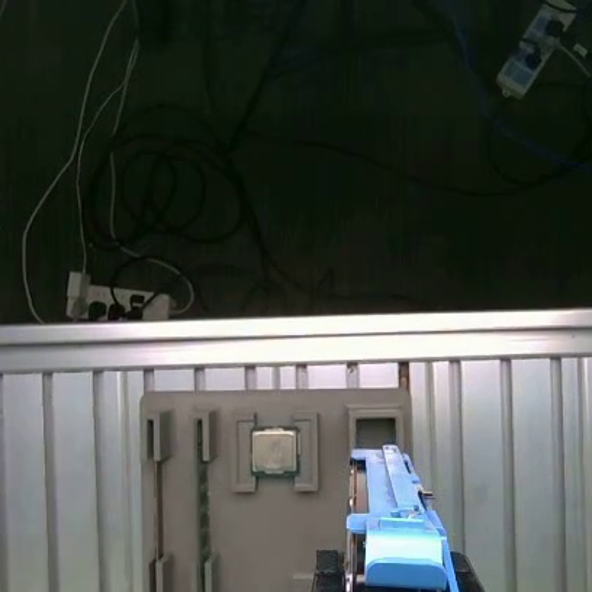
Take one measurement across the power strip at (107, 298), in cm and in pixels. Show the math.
Real size ≈ 22.1 cm
Edges: (67, 295), (171, 303)
Size in pixels = √((171 - 67)² + (303 - 295)²) = 104 px
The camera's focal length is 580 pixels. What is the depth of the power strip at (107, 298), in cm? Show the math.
Distance from the camera = focal length × real size / size in pixels = 580 × 22.1 / 104 = 123.2 cm
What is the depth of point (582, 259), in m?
1.305
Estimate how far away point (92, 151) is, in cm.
130.1
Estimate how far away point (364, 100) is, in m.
1.293
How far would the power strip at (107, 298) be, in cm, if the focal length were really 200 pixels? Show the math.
Distance from the camera = focal length × real size / size in pixels = 200 × 22.1 / 104 = 42.5 cm
